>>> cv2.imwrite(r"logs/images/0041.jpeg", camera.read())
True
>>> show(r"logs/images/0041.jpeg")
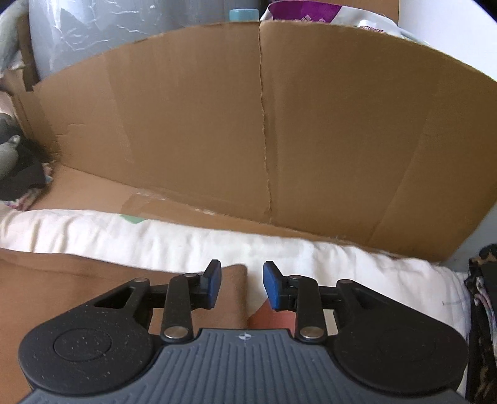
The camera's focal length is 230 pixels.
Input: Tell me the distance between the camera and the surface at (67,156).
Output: 40.1 cm
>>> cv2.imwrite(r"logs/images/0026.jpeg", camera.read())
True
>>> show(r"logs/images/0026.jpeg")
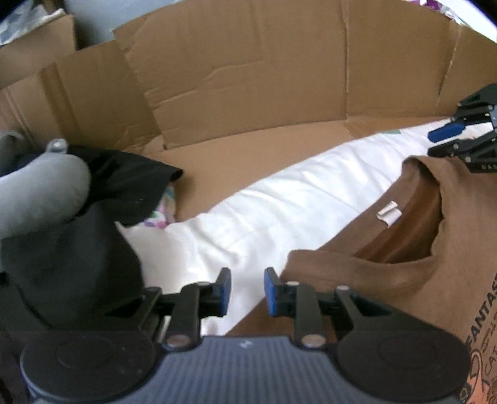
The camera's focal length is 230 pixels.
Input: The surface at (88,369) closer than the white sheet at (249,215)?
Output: yep
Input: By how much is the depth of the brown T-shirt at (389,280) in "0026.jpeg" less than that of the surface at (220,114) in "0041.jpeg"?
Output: 5.4 cm
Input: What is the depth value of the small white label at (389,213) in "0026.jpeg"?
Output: 17.4 cm
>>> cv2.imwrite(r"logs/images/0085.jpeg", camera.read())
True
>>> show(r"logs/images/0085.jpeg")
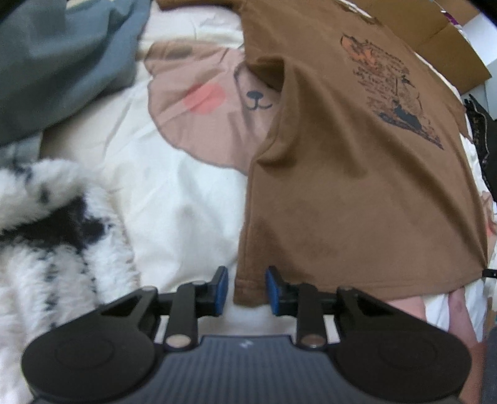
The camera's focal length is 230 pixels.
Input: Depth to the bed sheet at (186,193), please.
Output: 14.9 cm
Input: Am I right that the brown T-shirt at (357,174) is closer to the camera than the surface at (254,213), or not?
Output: nope
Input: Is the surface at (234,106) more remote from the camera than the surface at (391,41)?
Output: nope
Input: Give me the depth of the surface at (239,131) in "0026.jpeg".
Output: 33.6 cm
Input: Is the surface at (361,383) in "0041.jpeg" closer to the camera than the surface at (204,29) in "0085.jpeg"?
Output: yep
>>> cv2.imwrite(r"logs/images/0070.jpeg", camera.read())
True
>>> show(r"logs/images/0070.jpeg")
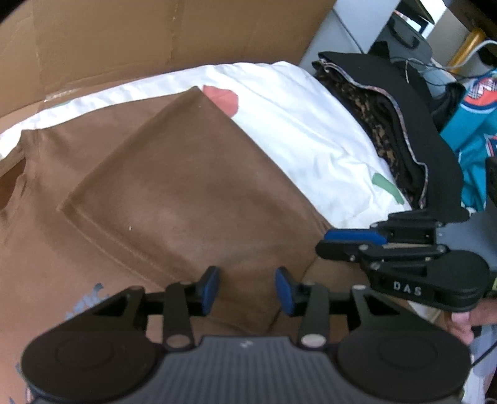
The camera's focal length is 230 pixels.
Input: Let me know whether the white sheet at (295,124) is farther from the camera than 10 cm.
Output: yep
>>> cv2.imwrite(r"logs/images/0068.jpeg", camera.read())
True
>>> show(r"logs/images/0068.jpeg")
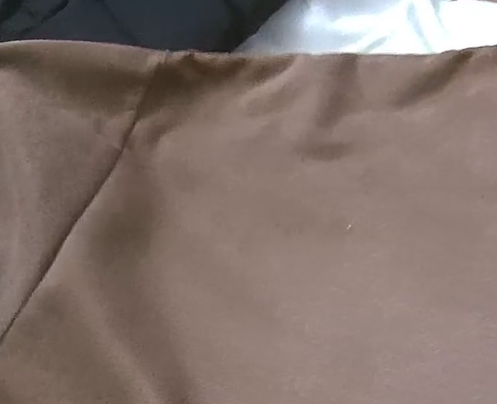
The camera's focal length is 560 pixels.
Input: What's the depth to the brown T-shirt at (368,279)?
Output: 20.3 cm
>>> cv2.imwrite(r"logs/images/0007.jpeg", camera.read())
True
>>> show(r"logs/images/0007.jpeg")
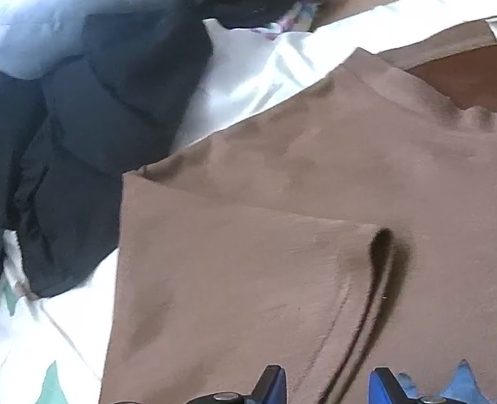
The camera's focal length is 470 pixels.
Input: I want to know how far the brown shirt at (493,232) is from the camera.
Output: 17.8 cm
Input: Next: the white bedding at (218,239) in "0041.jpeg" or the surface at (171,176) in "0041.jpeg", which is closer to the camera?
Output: the white bedding at (218,239) in "0041.jpeg"
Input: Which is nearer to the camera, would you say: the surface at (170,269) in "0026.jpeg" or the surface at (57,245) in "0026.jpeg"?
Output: the surface at (57,245) in "0026.jpeg"
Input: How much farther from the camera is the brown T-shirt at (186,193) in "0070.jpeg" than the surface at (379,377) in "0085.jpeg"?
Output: 13.3 cm
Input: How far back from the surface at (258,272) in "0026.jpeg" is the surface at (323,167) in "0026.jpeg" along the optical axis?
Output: 4.9 cm
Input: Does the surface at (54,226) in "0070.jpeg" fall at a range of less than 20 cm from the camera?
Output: yep
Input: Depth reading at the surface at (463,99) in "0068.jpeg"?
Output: 25.6 cm
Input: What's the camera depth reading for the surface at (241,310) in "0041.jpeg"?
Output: 16.4 cm
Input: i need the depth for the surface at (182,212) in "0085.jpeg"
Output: 14.4 cm
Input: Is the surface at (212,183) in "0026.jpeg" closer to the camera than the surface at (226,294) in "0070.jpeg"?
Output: nope
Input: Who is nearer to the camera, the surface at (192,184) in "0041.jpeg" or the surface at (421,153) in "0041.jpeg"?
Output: the surface at (421,153) in "0041.jpeg"
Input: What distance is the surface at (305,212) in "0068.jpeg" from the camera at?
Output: 23.3 cm
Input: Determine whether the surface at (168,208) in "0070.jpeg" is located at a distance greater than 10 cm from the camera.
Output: yep
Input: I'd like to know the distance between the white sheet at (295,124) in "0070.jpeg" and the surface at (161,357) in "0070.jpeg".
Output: 26.6 cm
